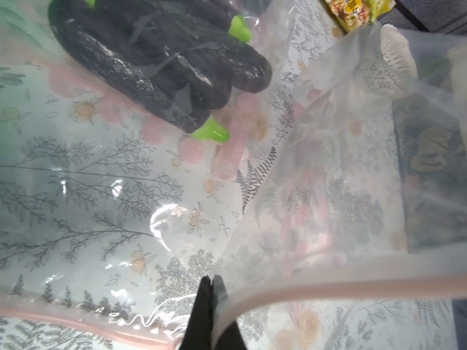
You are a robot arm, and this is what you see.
From the jaws, how far left or right is the eggplant seen at (x=100, y=49)? Roughly is fine. Say it as you would aloud. Answer: Eight centimetres to the left.
remaining TCP advance to the eggplant seen at (x=100, y=49)? Roughly is fine. Say it as you would aloud. Answer: Eleven centimetres.
From the camera's perspective on the wrist, up or down to point at the eggplant seen at (x=100, y=49)? Answer: Up.
